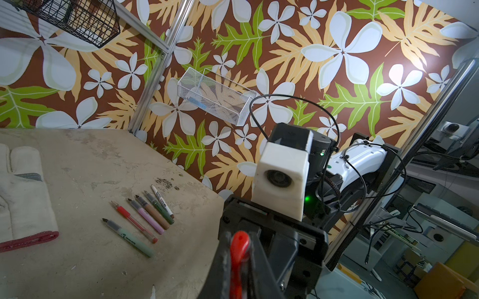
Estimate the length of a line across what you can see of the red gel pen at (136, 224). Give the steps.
Physical size ~ 13.5 cm
Endpoints: (111, 201), (156, 242)
Apparent size = sqrt((156 - 111)**2 + (242 - 201)**2) = 61 px
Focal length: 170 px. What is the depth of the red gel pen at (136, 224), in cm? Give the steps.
Depth = focal length * physical size / apparent size = 170 * 13.5 / 61 = 37.6 cm
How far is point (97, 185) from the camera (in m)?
0.402
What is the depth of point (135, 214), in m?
0.391
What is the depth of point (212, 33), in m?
0.713
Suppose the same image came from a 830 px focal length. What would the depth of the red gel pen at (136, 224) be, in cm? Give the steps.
Depth = focal length * physical size / apparent size = 830 * 13.5 / 61 = 183.7 cm
